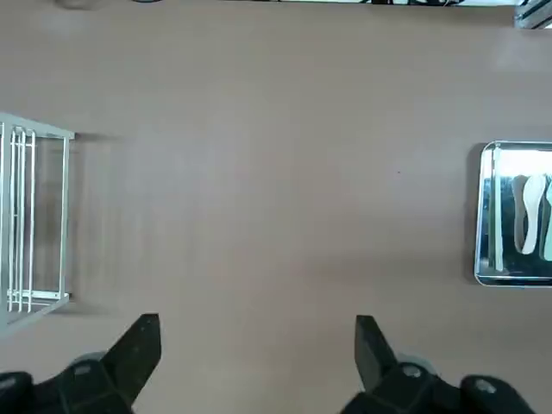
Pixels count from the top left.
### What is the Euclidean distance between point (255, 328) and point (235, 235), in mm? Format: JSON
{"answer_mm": 179}

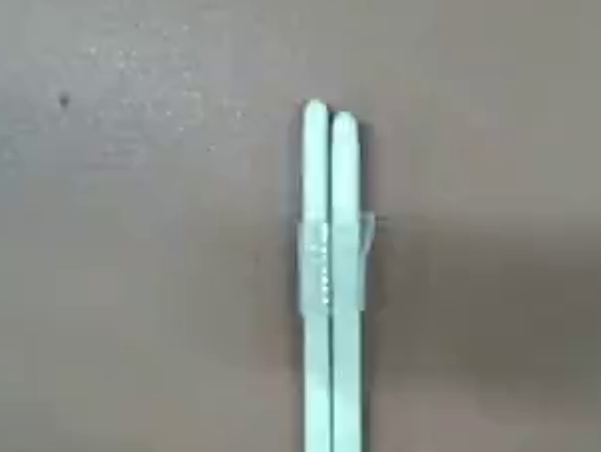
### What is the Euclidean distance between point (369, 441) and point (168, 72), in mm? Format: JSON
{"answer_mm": 82}

